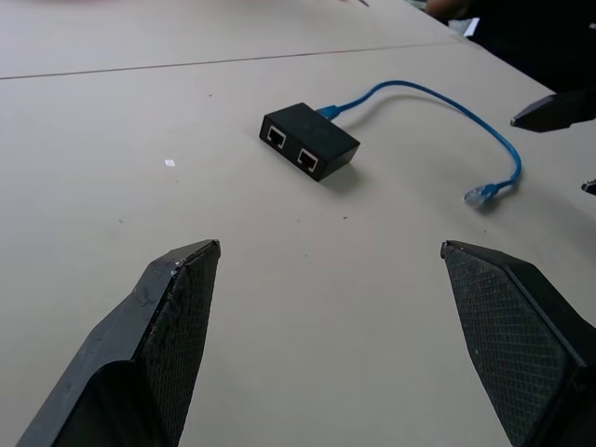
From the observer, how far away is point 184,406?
0.242 ft

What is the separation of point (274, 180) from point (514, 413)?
18.8 centimetres

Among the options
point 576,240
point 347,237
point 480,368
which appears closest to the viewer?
point 480,368

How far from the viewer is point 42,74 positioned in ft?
0.760

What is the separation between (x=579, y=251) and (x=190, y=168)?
0.995ft

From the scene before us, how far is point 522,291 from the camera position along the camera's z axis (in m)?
0.069

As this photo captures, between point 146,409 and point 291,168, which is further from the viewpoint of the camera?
point 291,168

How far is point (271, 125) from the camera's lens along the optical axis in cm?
25.1

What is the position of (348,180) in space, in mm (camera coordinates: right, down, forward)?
(37, -32, 262)

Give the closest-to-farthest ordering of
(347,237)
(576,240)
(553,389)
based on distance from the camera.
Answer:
(553,389) → (347,237) → (576,240)

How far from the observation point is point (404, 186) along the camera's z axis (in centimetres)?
27.9

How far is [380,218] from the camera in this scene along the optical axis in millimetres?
243

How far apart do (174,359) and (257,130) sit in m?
0.219

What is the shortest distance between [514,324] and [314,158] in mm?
187

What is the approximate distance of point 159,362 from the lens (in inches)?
2.50

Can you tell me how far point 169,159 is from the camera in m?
0.216

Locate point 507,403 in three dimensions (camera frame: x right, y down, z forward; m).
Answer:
(0.041, 0.035, 0.071)

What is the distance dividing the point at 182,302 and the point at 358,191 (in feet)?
0.652

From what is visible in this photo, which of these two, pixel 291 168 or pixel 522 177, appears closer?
pixel 291 168

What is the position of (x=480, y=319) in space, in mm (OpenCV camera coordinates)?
(41, 22, 82)

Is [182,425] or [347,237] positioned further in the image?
[347,237]

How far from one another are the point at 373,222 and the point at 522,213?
0.154 metres

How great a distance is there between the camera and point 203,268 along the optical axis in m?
0.088
